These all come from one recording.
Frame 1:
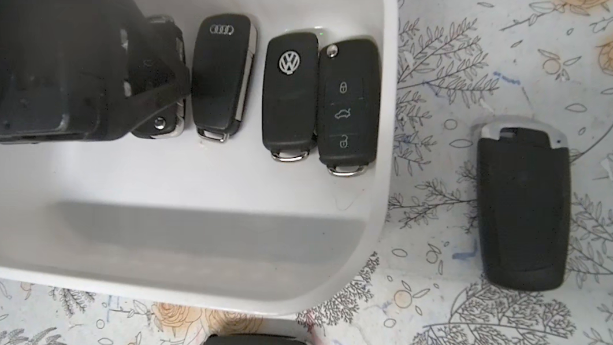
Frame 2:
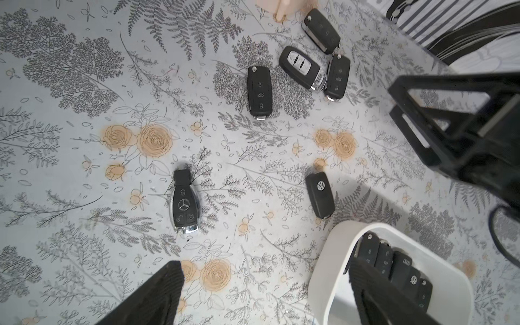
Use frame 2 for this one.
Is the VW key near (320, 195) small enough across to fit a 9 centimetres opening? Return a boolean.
True
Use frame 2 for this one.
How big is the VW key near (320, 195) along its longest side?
6.6 centimetres
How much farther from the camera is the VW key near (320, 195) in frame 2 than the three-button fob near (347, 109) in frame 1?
6.6 centimetres
